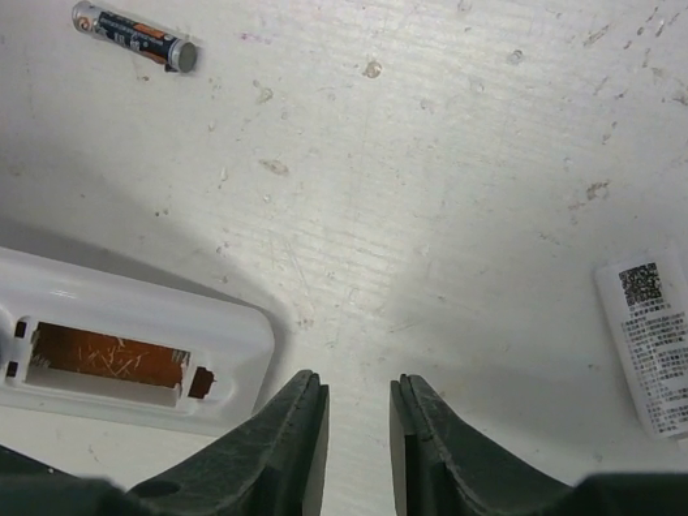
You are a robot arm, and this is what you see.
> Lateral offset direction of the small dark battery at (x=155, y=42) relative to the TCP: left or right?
left
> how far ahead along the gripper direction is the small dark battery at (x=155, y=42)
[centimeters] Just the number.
10.1
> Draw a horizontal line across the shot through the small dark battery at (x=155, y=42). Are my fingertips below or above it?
below
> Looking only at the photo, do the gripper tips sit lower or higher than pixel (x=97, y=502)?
higher
